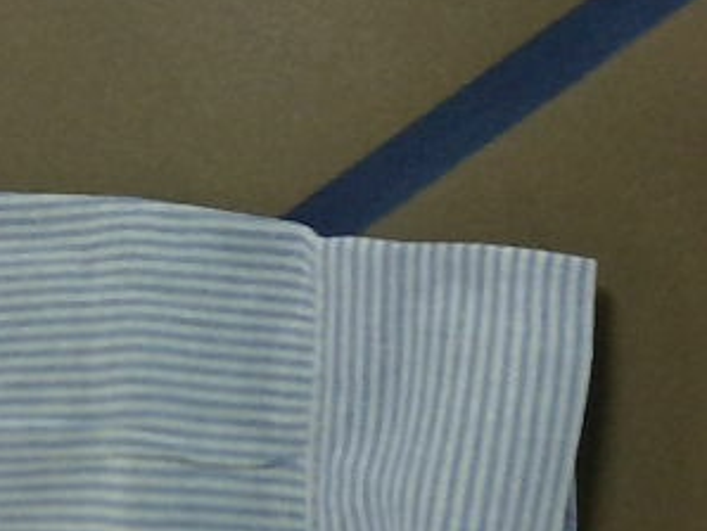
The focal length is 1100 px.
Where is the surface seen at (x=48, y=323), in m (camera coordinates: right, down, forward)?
(-0.051, 0.010, 0.184)

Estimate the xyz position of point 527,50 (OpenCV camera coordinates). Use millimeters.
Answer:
(28, -34, 174)

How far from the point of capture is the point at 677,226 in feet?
0.551

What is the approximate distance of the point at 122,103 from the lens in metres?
0.187

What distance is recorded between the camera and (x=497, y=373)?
167 mm

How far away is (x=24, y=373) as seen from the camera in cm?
18.3

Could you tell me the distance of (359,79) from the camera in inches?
7.05

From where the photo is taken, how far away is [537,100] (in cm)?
17.3

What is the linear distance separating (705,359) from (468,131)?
5.0 cm

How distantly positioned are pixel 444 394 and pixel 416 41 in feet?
0.187

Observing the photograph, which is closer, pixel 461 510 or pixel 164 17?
pixel 461 510

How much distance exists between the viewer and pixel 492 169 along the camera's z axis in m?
0.174

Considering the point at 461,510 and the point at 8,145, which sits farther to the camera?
the point at 8,145

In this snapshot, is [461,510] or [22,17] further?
[22,17]

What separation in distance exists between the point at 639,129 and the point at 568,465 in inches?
2.07

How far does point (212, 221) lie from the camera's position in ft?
0.589

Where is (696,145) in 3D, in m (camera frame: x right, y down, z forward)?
(0.052, -0.018, 0.168)

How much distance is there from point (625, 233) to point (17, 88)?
0.106 metres

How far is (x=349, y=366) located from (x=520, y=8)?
6.3 centimetres

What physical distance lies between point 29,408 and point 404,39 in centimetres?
8.7

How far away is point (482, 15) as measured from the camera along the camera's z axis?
0.176 meters
